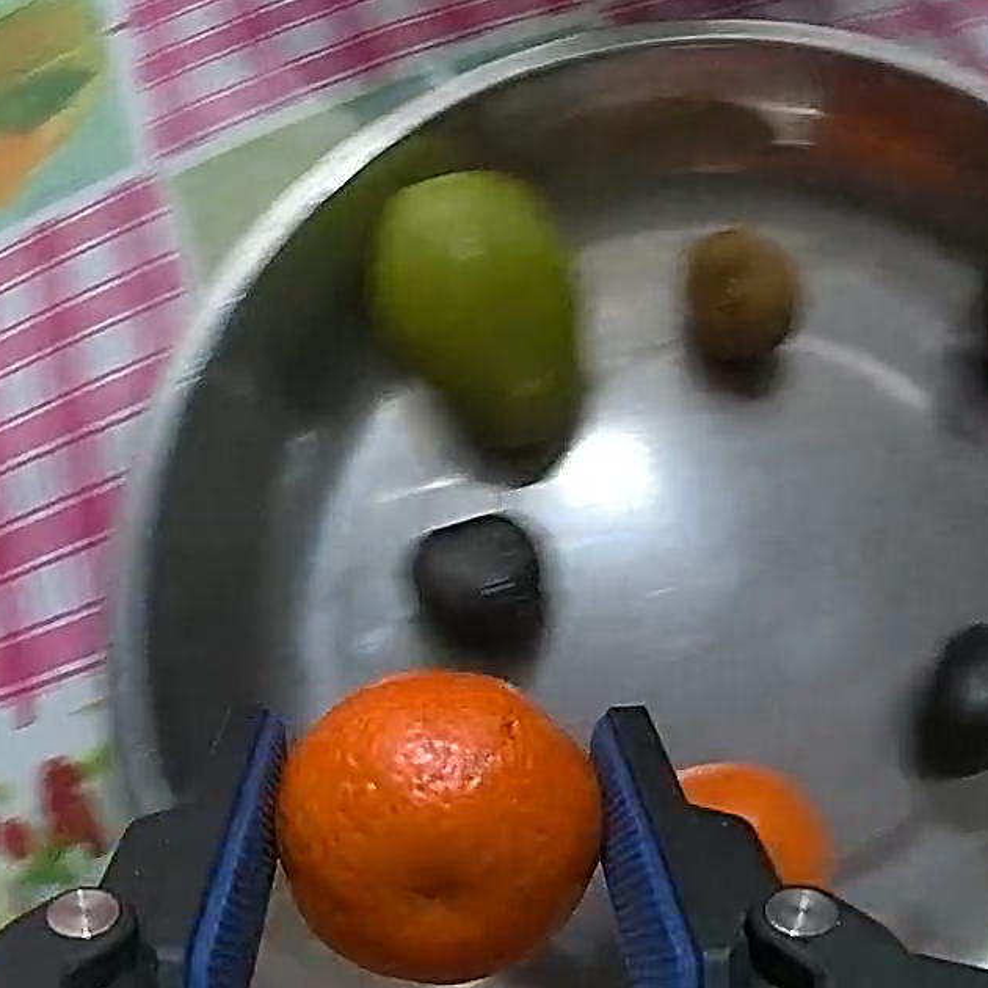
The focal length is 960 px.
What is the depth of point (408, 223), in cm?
17.6
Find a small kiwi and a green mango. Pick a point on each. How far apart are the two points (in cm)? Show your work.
Small kiwi: pixel (741, 294), depth ≈ 17.4 cm
Green mango: pixel (477, 305), depth ≈ 17.0 cm
Gap across the image ≈ 5.1 cm
Depth gap = 17.4 - 17.0 = 0.4 cm
Total distance = √(gap across the image² + depth gap²) = √(5.1² + 0.4²) = 5.1 cm
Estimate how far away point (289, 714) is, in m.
0.179
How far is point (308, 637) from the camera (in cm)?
18.6
